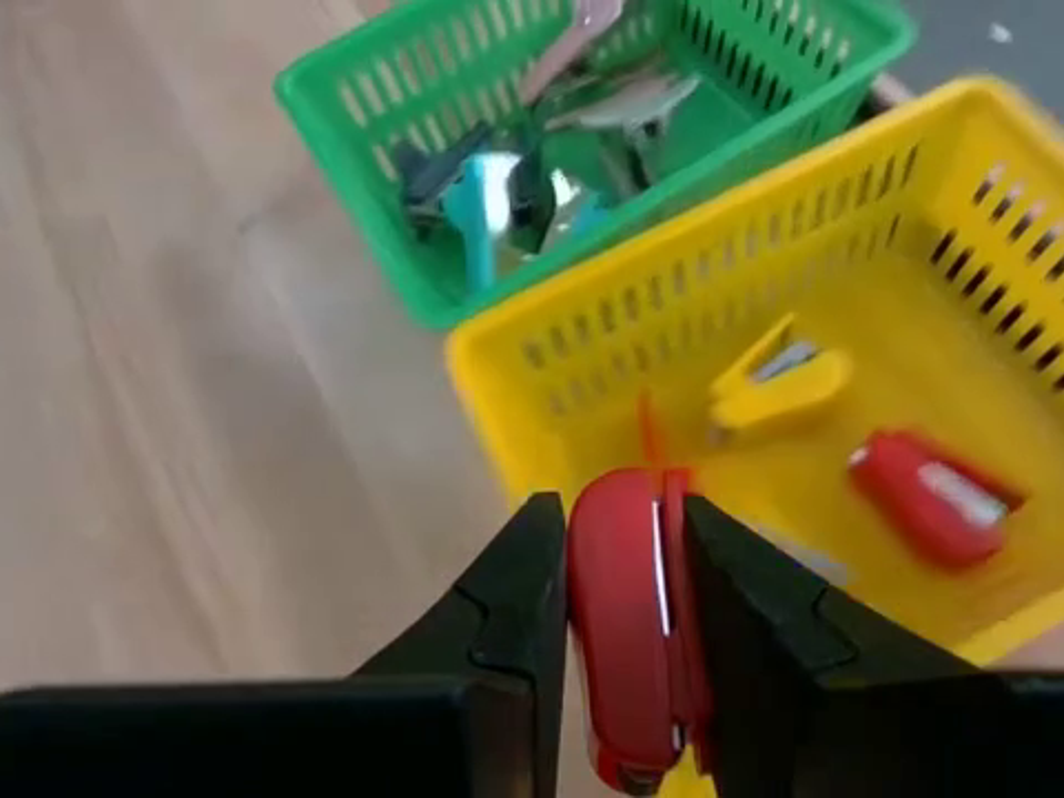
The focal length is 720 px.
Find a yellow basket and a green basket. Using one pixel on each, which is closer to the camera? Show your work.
Yellow basket: pixel (1040, 324), depth ≈ 19.2 cm
Green basket: pixel (415, 76), depth ≈ 24.0 cm
Comparison: 19.2 < 24.0
Closer: yellow basket
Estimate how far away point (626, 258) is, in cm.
17.5
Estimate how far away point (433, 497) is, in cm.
21.9
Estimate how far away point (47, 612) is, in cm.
22.3
